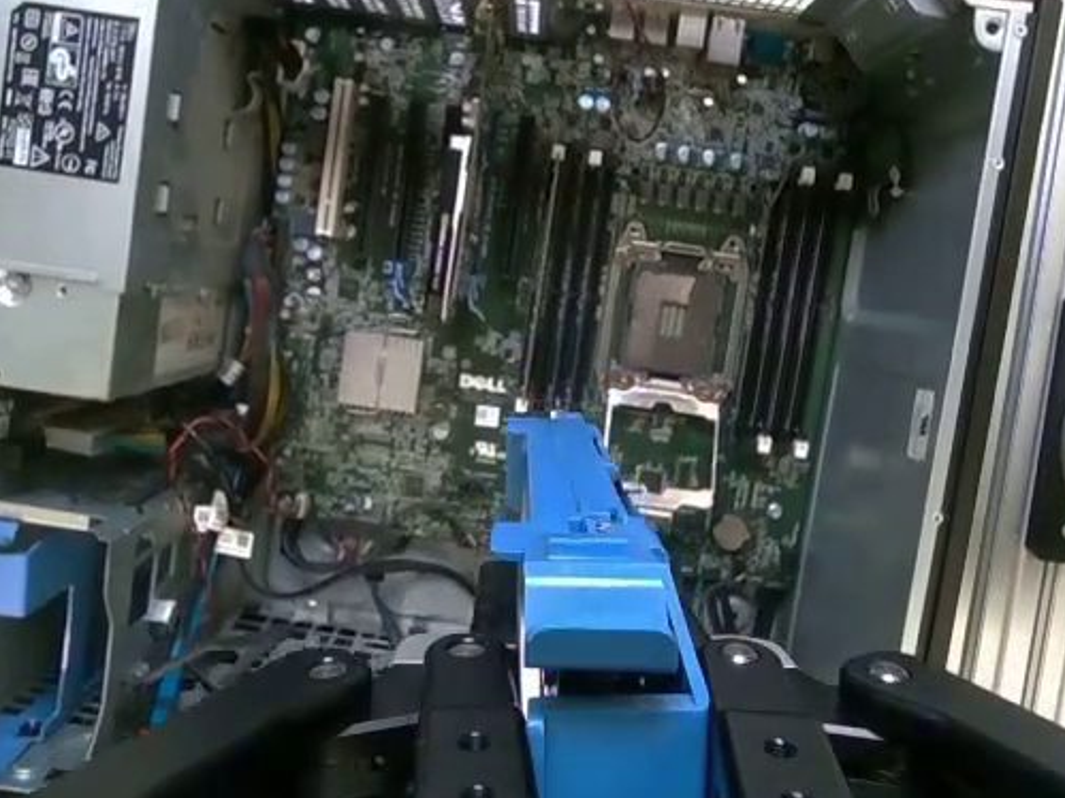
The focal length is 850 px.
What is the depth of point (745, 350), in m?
0.48
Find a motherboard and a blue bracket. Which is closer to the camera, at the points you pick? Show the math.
Motherboard: at (596, 225), depth ≈ 47.4 cm
Blue bracket: at (600, 598), depth ≈ 11.3 cm
Compare the depths: 11.3 < 47.4
Answer: blue bracket
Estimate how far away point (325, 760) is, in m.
0.10
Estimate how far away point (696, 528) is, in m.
0.48
